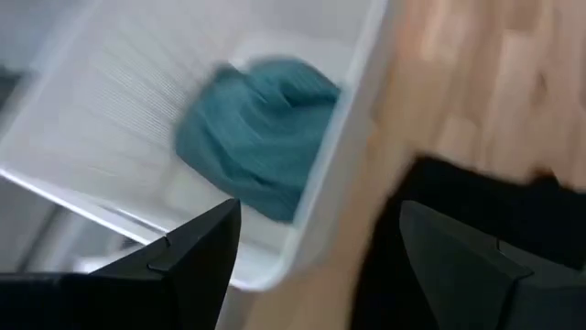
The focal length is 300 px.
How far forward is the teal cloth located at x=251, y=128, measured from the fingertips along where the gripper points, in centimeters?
approx. 21.6 centimetres
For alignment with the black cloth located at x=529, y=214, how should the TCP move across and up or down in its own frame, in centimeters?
right 24.8 centimetres and down 10.4 centimetres
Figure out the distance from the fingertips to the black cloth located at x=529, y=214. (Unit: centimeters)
approx. 32.9 centimetres
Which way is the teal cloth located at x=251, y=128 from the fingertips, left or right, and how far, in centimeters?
left 5.8 centimetres
